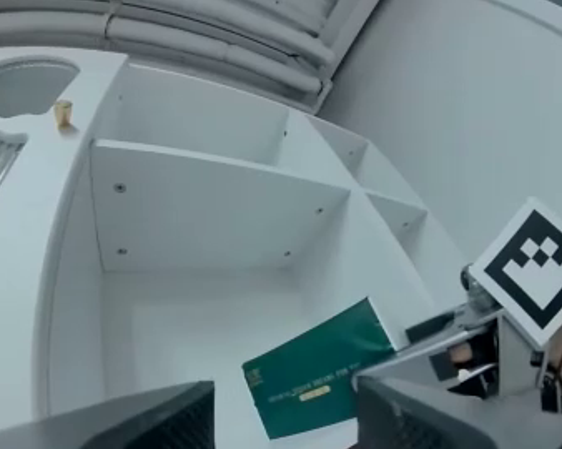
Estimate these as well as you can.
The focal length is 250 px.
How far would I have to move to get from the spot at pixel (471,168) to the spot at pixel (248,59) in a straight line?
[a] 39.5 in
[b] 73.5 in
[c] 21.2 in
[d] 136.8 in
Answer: a
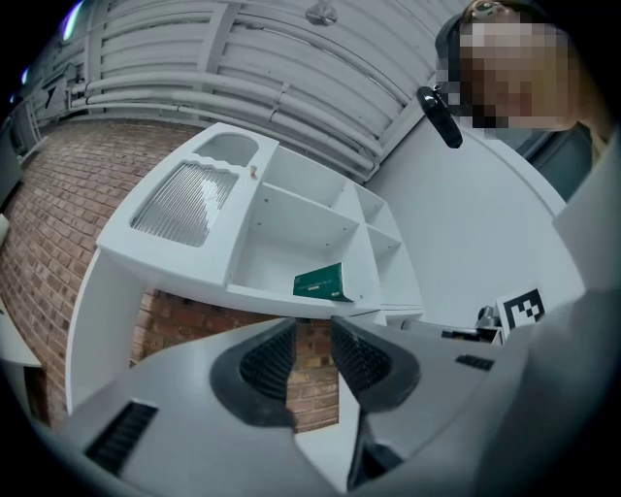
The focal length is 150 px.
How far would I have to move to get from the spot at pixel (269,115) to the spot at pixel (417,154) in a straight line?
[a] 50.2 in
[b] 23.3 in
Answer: a
